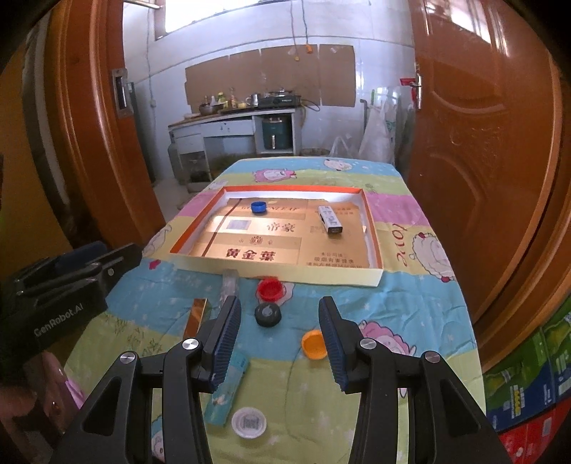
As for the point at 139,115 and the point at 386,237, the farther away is the point at 139,115.
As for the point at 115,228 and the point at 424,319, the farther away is the point at 115,228.
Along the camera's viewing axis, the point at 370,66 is 1.44 metres out.
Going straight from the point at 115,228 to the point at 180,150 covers 1.92 metres.
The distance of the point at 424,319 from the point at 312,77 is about 2.20 metres.
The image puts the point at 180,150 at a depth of 1.86 metres.
